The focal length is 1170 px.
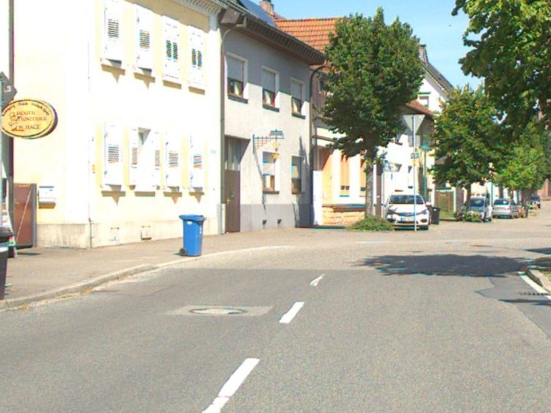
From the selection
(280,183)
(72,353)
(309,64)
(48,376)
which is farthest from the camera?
(309,64)

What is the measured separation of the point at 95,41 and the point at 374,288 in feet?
44.3

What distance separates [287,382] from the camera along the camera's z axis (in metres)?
9.78

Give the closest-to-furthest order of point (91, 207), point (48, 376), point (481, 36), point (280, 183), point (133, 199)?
1. point (48, 376)
2. point (481, 36)
3. point (91, 207)
4. point (133, 199)
5. point (280, 183)

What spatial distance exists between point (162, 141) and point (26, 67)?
5358mm

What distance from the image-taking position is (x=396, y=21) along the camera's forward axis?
45.4 m

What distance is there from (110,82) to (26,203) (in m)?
3.90

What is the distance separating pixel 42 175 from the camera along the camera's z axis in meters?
30.0

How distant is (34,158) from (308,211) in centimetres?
2108

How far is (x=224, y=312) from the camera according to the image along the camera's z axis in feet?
51.4

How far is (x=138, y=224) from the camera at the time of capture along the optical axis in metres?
32.5

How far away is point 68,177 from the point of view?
97.5 ft

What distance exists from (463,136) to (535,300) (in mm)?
57758

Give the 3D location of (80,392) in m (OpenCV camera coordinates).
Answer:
(-1.50, 1.38, 9.30)

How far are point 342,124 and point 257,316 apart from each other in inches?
1210

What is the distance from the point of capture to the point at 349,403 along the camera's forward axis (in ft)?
28.5

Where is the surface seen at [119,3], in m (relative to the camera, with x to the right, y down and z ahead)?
(-4.04, -5.06, 31.07)

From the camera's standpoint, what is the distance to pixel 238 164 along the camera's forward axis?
138ft

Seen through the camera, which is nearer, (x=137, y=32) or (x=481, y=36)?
(x=481, y=36)

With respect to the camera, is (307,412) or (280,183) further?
(280,183)

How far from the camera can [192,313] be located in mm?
15552

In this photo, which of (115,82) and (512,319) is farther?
(115,82)

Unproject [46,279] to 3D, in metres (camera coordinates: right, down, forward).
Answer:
(-3.80, 1.17, 20.09)
